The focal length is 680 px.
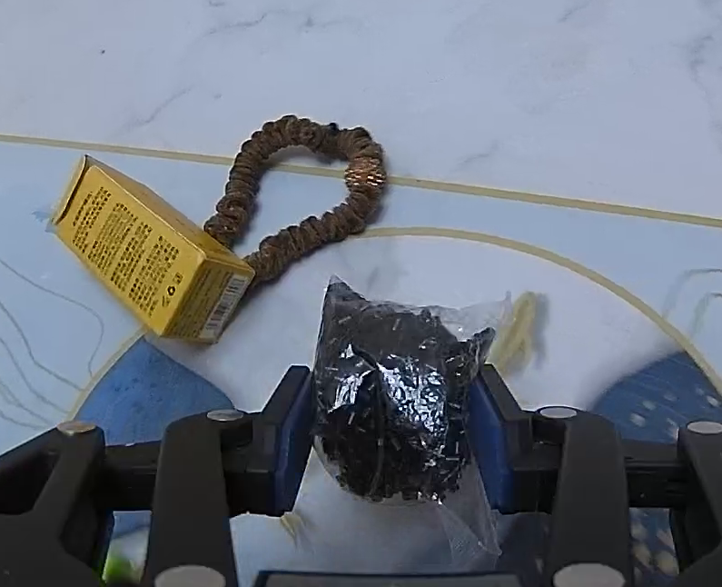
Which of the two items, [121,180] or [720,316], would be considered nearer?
[720,316]

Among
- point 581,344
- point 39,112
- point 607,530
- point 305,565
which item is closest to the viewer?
point 607,530

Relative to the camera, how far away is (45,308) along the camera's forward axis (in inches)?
10.03

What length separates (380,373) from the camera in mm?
140

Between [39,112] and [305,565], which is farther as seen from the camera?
[39,112]

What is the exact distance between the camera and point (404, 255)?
0.243 metres

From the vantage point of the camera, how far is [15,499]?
7.8cm

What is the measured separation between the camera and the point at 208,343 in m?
0.237

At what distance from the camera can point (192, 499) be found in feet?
0.248

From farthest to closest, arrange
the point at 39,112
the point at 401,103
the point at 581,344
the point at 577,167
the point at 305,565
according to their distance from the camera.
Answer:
1. the point at 39,112
2. the point at 401,103
3. the point at 577,167
4. the point at 581,344
5. the point at 305,565

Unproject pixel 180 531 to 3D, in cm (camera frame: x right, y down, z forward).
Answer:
(-2.0, 2.6, 6.9)

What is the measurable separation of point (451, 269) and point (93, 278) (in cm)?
14.1

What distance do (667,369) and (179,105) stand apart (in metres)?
0.234

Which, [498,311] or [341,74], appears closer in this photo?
[498,311]

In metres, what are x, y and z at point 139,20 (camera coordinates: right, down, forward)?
(-0.124, -0.147, 0.338)

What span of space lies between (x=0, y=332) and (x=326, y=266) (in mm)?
139

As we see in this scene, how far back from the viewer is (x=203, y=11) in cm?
33.1

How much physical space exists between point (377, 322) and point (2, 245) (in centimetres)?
21.0

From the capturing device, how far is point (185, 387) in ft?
0.755

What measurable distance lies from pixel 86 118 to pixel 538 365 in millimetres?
237

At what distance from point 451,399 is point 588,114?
0.564 feet

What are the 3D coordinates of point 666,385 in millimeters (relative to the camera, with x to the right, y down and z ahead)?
(98, 32, 204)

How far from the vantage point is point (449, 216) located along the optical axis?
0.812ft
